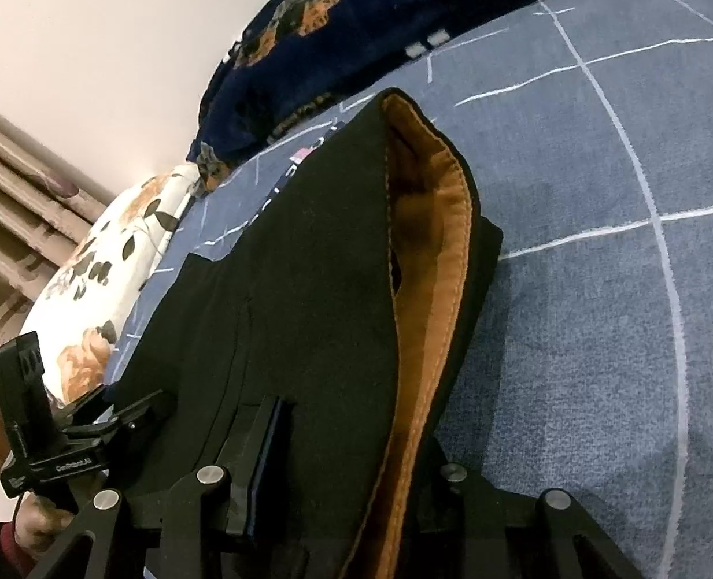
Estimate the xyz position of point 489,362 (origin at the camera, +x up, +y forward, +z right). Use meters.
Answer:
(-0.023, 0.107, 0.043)

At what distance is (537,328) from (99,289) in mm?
725

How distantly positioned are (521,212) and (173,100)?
773 mm

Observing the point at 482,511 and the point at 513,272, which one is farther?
the point at 513,272

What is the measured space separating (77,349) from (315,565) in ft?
2.23

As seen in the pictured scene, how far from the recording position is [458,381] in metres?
0.11

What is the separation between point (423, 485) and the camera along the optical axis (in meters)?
0.07

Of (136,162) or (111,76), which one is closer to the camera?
(111,76)

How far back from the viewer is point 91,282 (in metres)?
0.58

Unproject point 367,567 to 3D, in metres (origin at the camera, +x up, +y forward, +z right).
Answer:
(-0.062, 0.062, 0.004)

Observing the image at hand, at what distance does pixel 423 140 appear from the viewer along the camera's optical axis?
0.323 ft

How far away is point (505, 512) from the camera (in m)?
0.06

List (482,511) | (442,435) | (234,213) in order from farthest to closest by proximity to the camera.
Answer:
(234,213) → (442,435) → (482,511)

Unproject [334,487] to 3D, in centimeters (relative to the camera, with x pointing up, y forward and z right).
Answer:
(-4.6, 7.4, -0.5)

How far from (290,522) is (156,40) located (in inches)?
30.84

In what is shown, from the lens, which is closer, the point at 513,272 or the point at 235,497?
the point at 235,497

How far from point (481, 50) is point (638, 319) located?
248mm

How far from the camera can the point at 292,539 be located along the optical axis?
68mm

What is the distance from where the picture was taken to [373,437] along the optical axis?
0.253ft

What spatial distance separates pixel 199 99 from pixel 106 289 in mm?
428

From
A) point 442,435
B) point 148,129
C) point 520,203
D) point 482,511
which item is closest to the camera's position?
point 482,511

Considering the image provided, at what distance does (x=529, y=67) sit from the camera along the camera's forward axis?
174 millimetres

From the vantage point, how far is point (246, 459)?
7.8 cm
